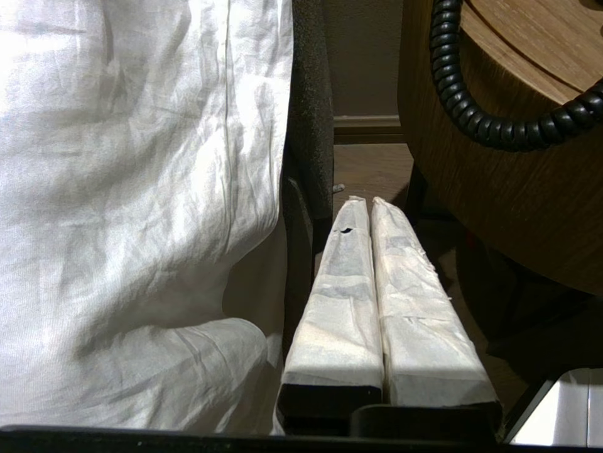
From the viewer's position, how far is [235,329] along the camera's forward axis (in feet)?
0.812

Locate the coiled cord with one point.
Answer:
(492, 119)

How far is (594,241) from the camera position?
24.5cm

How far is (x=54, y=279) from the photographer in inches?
6.05

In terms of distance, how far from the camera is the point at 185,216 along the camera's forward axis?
20.0 centimetres

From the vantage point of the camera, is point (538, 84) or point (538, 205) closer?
point (538, 84)

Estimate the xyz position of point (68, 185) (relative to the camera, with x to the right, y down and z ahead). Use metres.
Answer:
(-0.089, -0.016, 0.164)

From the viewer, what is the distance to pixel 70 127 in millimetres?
168

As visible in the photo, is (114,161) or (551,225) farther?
(551,225)

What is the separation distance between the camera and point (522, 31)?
21.6 centimetres

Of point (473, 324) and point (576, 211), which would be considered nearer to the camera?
point (576, 211)

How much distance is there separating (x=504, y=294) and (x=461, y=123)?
2.086 ft

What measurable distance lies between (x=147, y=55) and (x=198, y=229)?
8.8 centimetres

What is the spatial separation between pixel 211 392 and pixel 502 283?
69.0cm

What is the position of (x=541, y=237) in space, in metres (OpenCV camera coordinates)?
(0.169, 0.008, 0.275)

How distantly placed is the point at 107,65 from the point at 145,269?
89mm

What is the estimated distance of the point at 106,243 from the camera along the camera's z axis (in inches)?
6.75

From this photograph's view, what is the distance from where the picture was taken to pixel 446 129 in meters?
0.281
